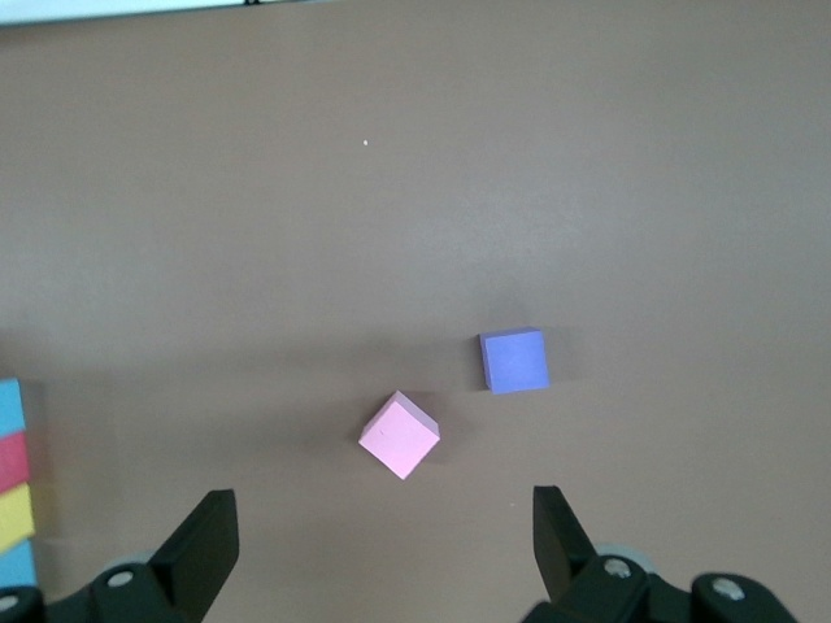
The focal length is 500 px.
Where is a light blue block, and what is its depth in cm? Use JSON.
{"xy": [514, 351], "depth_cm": 51.7}
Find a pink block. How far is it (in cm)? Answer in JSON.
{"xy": [403, 434], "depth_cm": 52.6}
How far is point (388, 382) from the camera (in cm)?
58.2
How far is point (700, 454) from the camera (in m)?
0.58
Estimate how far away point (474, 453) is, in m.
0.59
